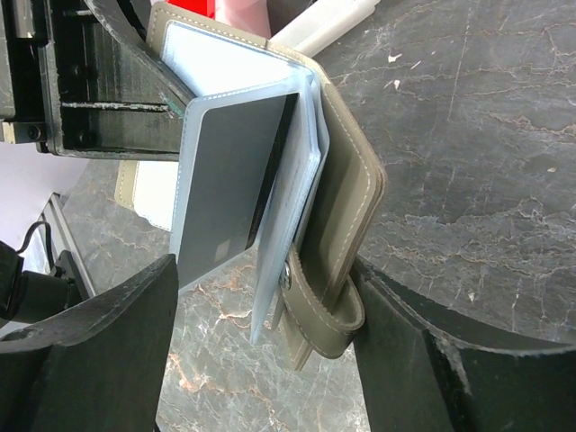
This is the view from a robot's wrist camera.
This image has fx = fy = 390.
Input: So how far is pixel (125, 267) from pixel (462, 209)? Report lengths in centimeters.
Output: It comes to 36.6 cm.
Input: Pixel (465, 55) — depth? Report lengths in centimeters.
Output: Around 25.8 cm.
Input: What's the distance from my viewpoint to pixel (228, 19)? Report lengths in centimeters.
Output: 33.3 cm, roughly.
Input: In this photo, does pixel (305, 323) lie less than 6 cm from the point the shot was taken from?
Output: No.
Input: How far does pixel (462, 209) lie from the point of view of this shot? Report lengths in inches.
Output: About 8.8 in.
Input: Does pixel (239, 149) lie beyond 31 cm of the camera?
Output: No.
